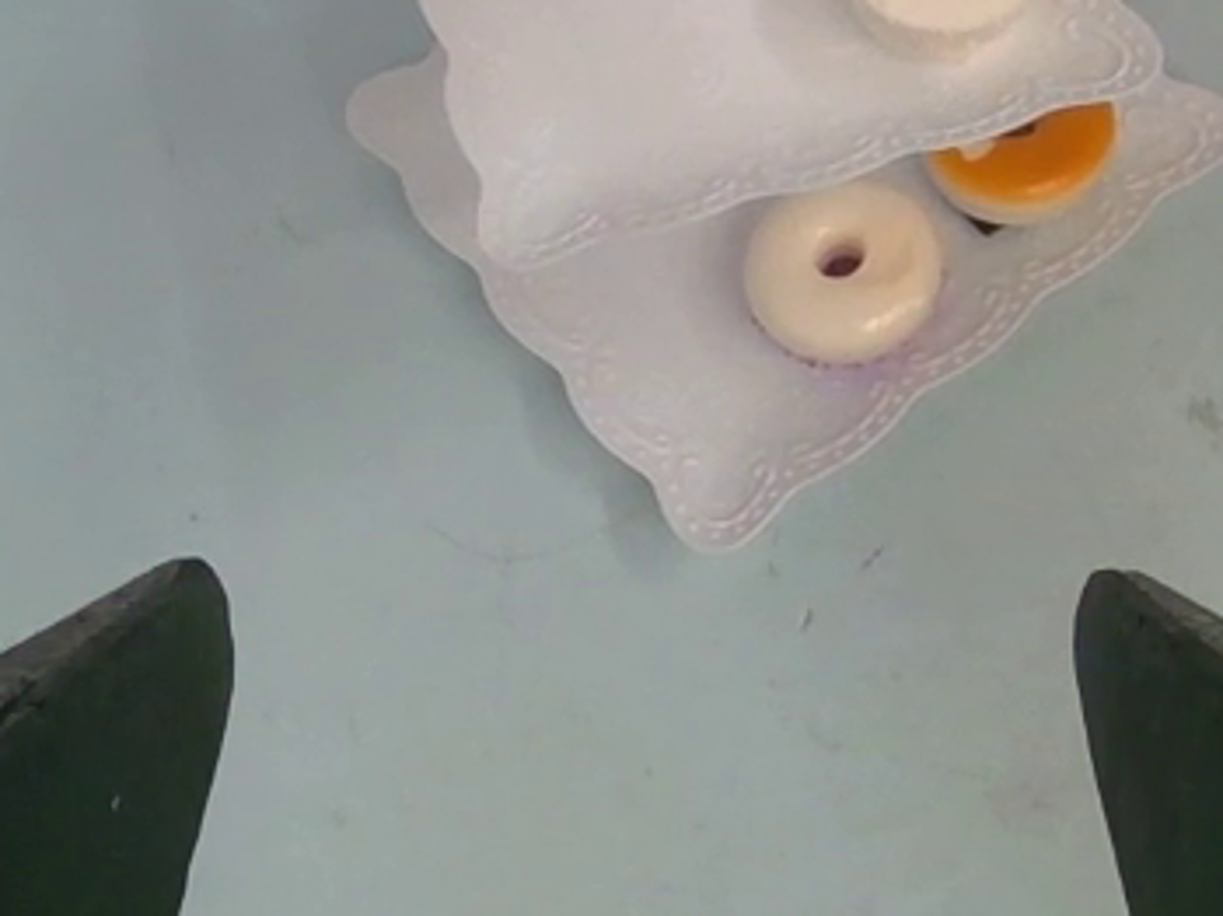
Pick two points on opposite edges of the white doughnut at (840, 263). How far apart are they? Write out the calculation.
Physical size ~ 6.8 cm
Opposite edges: (749, 300), (942, 252)
Size in the image = sqrt((942 - 749)**2 + (300 - 252)**2) = 199 px
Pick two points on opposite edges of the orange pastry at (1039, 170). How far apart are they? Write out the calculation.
Physical size ~ 5.9 cm
Opposite edges: (947, 202), (1112, 145)
Size in the image = sqrt((1112 - 947)**2 + (202 - 145)**2) = 175 px
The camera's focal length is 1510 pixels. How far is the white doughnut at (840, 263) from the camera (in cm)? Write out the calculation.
Depth = focal length * physical size / size in the image = 1510 * 6.8 / 199 = 51.6 cm
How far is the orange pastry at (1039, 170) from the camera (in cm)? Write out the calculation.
Depth = focal length * physical size / size in the image = 1510 * 5.9 / 175 = 50.9 cm
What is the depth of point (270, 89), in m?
0.626
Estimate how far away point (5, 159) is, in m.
0.640
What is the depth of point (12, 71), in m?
0.655
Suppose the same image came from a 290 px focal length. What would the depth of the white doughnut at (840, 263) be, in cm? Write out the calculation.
Depth = focal length * physical size / size in the image = 290 * 6.8 / 199 = 9.9 cm
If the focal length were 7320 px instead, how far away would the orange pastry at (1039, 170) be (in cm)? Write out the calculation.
Depth = focal length * physical size / size in the image = 7320 * 5.9 / 175 = 246.8 cm
